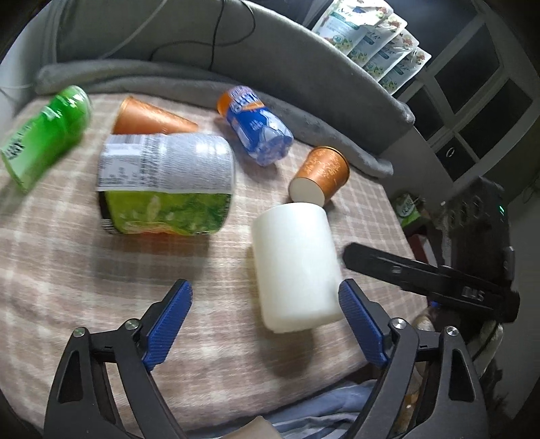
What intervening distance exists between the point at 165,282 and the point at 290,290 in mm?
98

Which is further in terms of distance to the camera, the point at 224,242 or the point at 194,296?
the point at 224,242

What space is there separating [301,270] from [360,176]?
0.40 meters

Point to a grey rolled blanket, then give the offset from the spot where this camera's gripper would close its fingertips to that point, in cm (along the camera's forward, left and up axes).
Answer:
[304, 111], offset (22.2, -7.3, 25.1)

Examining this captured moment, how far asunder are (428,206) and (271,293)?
103.7 cm

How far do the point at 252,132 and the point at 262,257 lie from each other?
163 millimetres

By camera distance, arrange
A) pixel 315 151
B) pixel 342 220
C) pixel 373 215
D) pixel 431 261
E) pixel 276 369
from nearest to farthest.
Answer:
pixel 276 369 → pixel 315 151 → pixel 342 220 → pixel 373 215 → pixel 431 261

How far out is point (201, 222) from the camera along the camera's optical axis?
0.462ft

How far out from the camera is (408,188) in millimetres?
654

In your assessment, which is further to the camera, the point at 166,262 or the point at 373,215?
the point at 373,215

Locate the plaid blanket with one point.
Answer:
[68, 270]

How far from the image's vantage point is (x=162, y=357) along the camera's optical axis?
68 mm

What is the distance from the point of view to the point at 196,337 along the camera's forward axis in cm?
13.8

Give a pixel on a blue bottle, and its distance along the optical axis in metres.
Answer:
(257, 125), 0.239 metres

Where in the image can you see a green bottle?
(44, 135)

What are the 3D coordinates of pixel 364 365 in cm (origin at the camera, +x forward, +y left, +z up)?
(19.6, -12.4, -17.7)

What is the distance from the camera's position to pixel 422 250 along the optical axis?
2.058 ft

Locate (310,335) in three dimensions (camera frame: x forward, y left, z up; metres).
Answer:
(0.186, -0.045, -0.112)

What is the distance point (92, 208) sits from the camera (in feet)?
0.46

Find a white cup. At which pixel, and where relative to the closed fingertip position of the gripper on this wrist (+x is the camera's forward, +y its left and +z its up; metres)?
(295,267), offset (0.011, -0.021, 0.005)

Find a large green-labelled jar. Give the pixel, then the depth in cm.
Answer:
(165, 182), 11.8 cm

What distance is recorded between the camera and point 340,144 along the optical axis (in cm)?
39.4

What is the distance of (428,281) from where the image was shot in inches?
3.41
